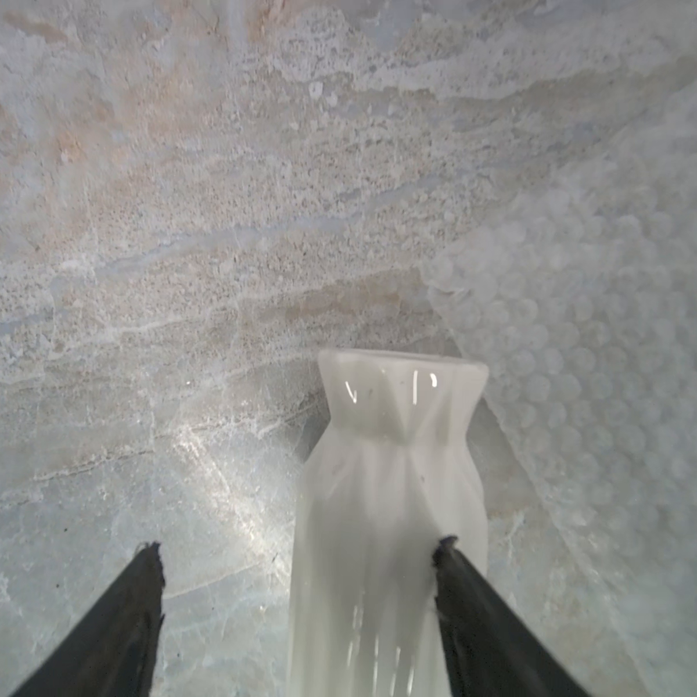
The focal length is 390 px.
The axial distance from the jaws to the bubble wrap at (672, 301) is 3 inches.
For the TCP to aim directly at the bubble wrap, the required in-plane correction is 5 inches right and 1 inch up.
